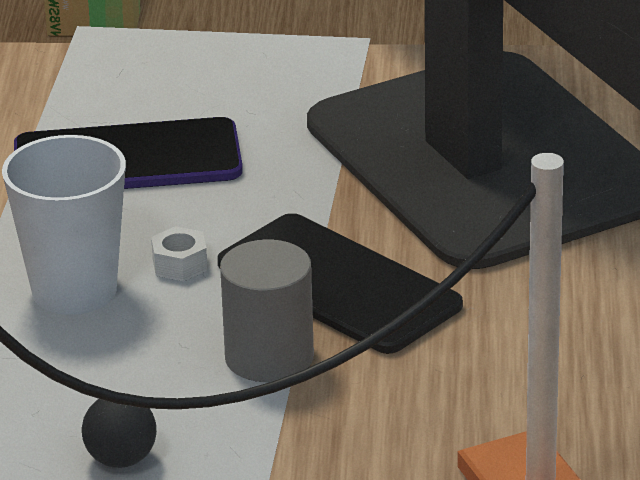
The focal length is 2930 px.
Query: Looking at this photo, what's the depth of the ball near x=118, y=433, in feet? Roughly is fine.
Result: 5
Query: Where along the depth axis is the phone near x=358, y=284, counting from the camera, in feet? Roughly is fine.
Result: 6
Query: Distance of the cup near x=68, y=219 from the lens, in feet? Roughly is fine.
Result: 6
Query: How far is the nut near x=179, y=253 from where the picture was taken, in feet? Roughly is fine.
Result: 6
